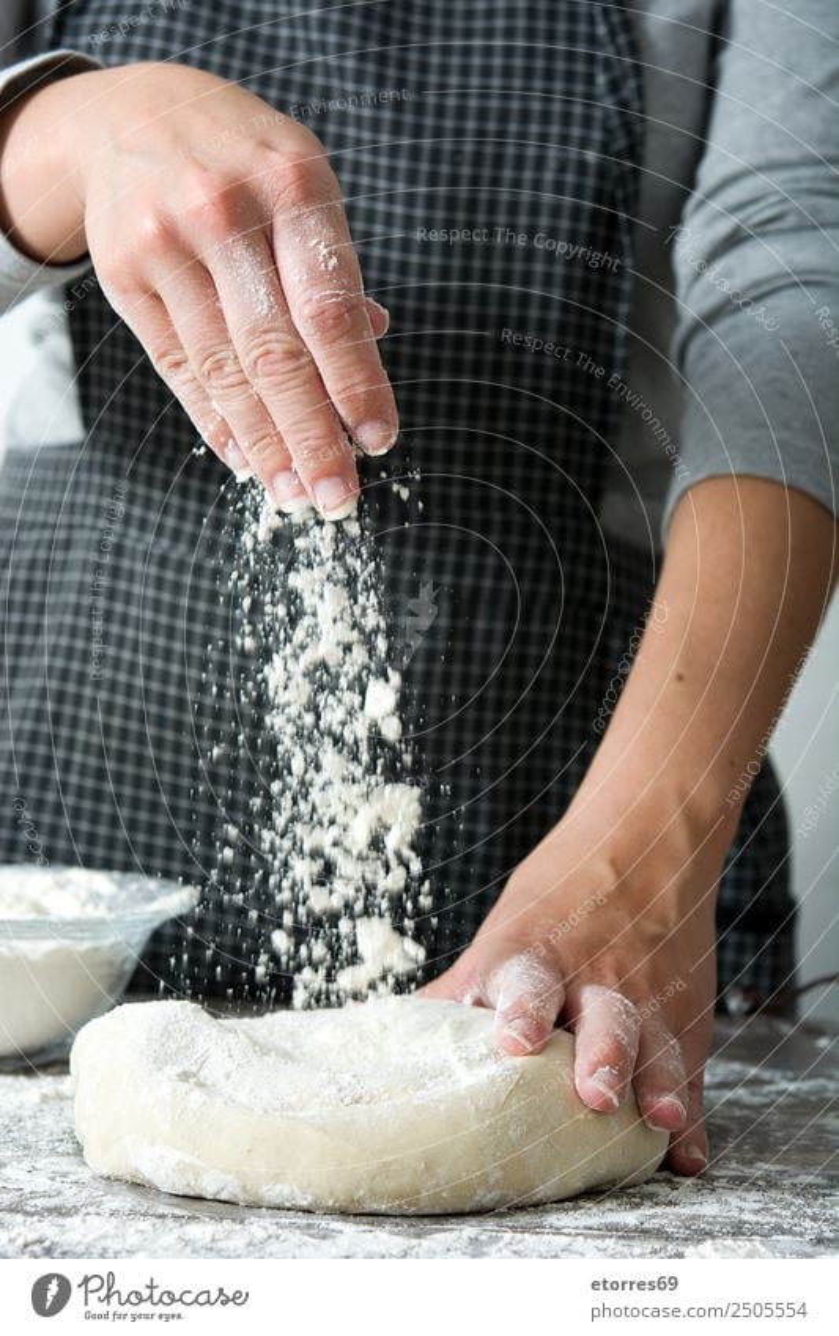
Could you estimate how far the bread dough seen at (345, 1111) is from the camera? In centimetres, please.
71.8
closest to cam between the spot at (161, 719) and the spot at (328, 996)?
spot at (328, 996)
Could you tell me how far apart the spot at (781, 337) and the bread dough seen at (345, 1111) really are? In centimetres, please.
41.8
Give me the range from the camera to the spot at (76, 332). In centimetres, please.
98.3
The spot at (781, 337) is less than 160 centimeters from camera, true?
yes
